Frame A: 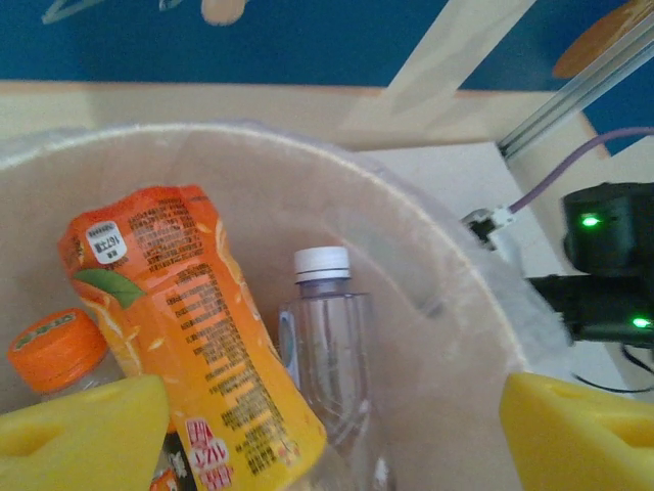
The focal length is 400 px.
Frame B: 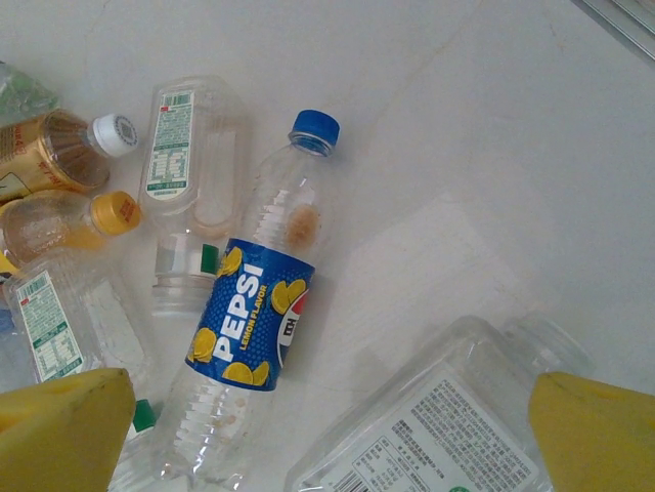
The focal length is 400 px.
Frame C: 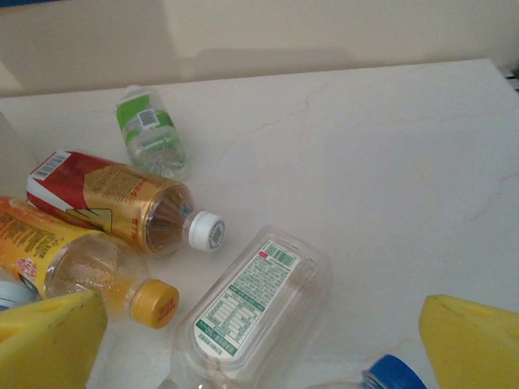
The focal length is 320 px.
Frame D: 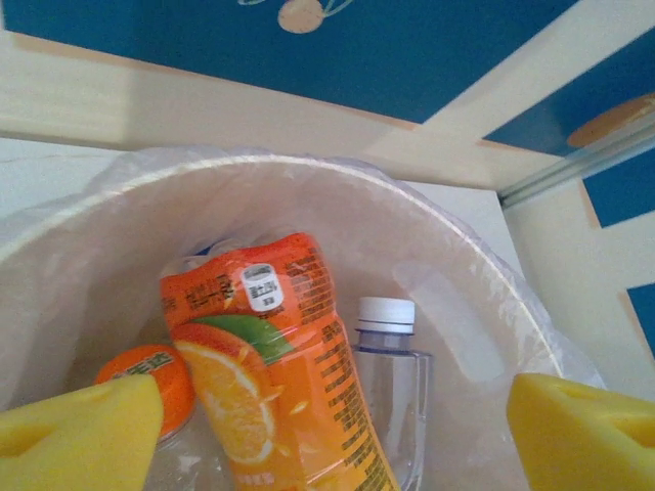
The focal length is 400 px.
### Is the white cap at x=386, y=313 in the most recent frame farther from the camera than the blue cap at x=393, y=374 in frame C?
yes

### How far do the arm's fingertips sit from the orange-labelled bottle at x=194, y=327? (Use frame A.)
0.073 m

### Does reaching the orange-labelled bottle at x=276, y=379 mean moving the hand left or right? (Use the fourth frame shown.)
left

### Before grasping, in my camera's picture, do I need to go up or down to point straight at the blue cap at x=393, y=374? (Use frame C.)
down

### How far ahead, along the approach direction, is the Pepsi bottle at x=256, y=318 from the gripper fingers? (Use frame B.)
0.109 m

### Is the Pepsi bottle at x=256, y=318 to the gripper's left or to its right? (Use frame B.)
left

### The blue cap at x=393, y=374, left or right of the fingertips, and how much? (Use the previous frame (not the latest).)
0.069 m to the right

